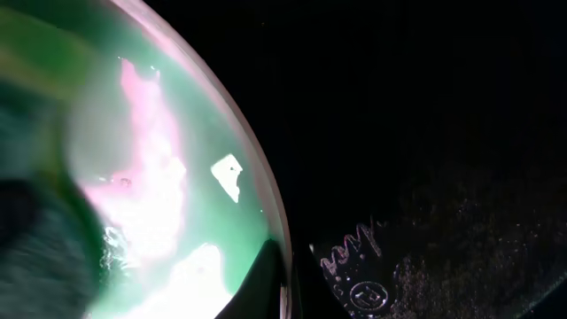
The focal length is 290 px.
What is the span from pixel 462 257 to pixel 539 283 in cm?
2.7

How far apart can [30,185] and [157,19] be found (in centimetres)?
8.0

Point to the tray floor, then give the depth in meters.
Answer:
(425, 178), 0.088 meters

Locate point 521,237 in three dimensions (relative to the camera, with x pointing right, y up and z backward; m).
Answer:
(0.076, -0.025, -0.090)

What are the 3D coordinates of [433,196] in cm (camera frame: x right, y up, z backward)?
(4.8, -1.2, -8.9)

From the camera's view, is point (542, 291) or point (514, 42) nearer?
point (514, 42)

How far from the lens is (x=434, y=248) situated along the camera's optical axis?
9.6 centimetres

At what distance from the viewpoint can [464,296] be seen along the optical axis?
0.329ft

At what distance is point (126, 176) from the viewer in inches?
3.95

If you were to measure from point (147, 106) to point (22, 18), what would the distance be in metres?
0.04

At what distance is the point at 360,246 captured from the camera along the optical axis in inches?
3.90

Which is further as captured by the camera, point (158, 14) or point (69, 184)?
point (69, 184)

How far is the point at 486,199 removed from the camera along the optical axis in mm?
88

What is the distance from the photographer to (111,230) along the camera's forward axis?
11.0 cm

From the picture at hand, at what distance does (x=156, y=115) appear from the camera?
91 mm

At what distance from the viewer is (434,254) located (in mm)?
96

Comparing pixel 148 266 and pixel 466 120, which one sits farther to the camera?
pixel 148 266

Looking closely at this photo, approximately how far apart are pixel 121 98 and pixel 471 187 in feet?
0.37
